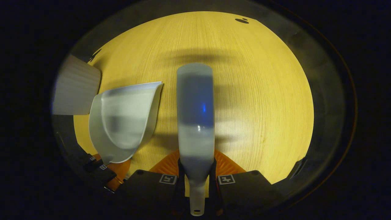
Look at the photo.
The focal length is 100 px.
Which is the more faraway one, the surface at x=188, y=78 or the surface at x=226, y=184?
surface at x=188, y=78
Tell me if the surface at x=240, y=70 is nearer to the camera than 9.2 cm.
no
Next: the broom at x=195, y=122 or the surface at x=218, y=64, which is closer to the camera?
broom at x=195, y=122
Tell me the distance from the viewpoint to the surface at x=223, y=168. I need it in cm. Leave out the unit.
8.4
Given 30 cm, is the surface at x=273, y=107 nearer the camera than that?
yes
